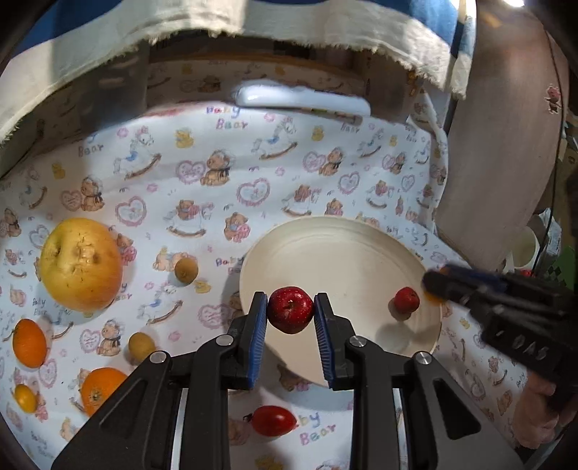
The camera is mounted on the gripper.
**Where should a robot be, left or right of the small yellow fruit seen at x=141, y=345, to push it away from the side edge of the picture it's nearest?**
Left

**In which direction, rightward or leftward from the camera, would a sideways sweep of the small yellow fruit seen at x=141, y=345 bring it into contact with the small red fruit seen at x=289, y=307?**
Rightward

